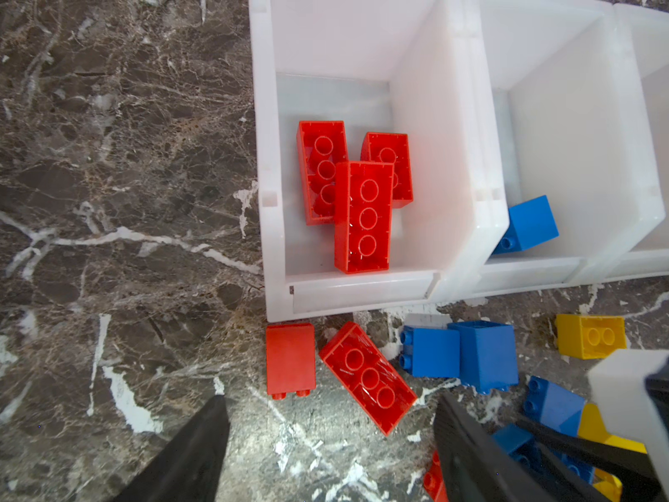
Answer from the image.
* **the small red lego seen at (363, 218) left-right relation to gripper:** right
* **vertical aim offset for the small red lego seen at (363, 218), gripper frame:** 2.3 cm up
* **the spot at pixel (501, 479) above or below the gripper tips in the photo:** below
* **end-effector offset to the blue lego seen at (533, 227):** 15.7 cm right, 0.7 cm up and 13.4 cm forward
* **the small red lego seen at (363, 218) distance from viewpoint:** 18.3 cm
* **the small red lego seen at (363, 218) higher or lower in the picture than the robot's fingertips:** higher
